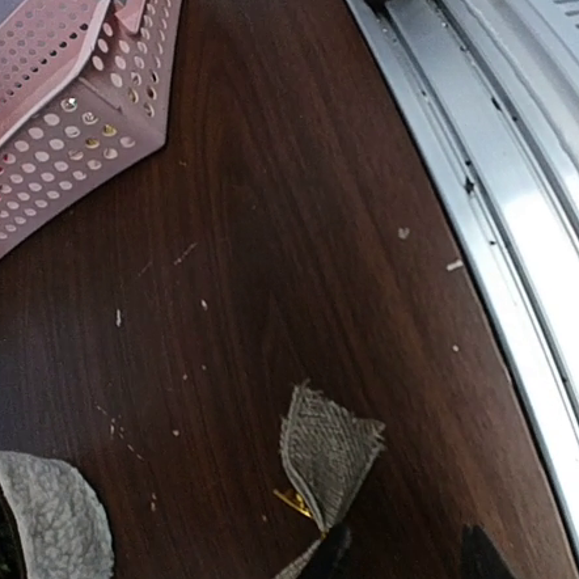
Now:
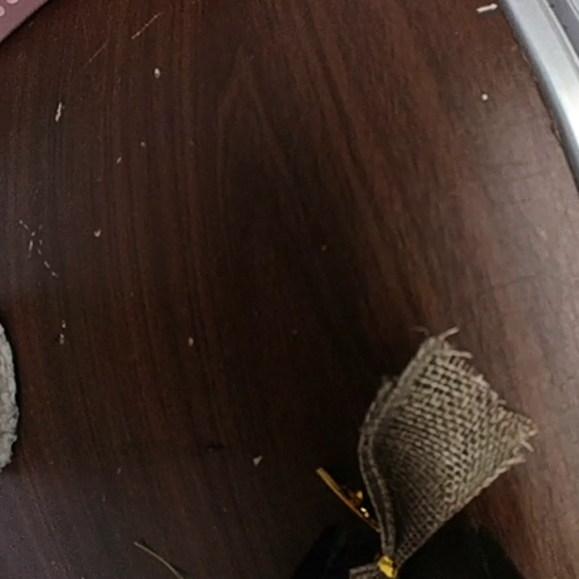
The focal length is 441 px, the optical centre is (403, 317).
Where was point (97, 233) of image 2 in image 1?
[176, 433]
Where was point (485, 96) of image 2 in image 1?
[455, 346]
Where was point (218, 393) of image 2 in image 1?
[288, 551]
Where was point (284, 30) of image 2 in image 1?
[303, 283]
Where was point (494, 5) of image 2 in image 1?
[459, 261]
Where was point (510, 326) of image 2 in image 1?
[479, 506]
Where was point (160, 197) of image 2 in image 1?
[226, 413]
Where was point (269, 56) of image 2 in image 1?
[294, 307]
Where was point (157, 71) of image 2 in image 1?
[204, 303]
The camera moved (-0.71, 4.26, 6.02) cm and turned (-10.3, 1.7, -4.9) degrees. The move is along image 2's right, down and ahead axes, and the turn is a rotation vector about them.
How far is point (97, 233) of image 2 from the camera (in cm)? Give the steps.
In image 1: (176, 433)
Lens distortion: too large to triangulate
Depth by eye ≈ 13.3 cm
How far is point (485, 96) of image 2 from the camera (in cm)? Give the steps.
In image 1: (455, 346)
Lens distortion: too large to triangulate
Depth by eye ≈ 10.8 cm
